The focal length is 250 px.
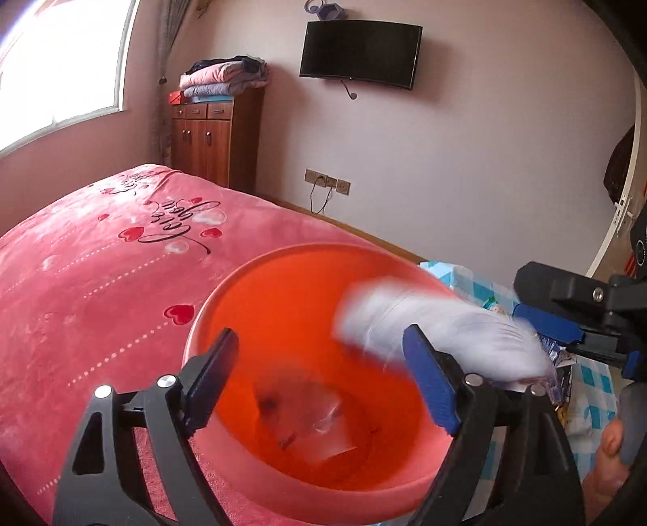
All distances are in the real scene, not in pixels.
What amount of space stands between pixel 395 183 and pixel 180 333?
55.09 inches

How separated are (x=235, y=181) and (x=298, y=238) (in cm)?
137.4

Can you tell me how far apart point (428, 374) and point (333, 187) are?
1.665m

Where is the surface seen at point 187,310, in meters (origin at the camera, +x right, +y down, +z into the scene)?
(-0.254, 0.089, 0.422)

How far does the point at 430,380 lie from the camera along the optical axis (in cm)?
8.2

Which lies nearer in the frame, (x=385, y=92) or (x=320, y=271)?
(x=320, y=271)

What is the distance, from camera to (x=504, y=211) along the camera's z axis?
44.11 inches

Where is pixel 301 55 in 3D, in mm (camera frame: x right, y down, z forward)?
(-128, -1423, 1244)

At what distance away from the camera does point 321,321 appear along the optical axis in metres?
0.244

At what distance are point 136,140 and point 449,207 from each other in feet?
8.631

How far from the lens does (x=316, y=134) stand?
4.975 feet

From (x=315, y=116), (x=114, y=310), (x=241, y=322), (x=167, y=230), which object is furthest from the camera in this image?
(x=315, y=116)

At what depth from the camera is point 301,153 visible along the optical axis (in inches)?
64.58

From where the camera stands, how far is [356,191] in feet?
5.178

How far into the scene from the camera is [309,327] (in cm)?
24.1

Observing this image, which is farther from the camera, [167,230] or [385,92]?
[385,92]

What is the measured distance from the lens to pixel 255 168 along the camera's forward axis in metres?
1.891
